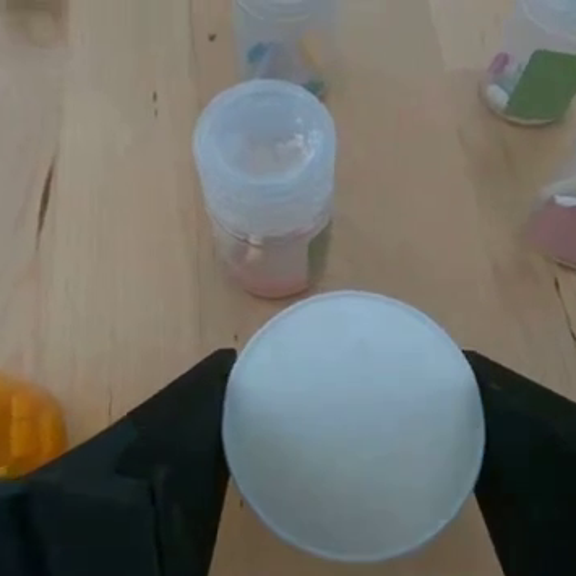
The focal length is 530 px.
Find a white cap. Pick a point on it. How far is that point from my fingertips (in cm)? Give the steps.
Where the fingertips would meet: at (343, 380), depth ≈ 10.9 cm
White cap: at (354, 435), depth ≈ 7.4 cm
Forward = object depth − fingertip depth = 7.4 − 10.9 = -3.5 cm
Right of the fingertips ≈ -0.2 cm
Down from the fingertips ≈ 0.2 cm
Total distance = √(forward² + right² + down²) = √((-3.5)² + (-0.2)² + 0.2²) = 3.5 cm
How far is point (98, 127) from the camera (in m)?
0.188
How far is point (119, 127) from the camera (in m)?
0.188
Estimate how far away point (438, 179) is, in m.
0.180
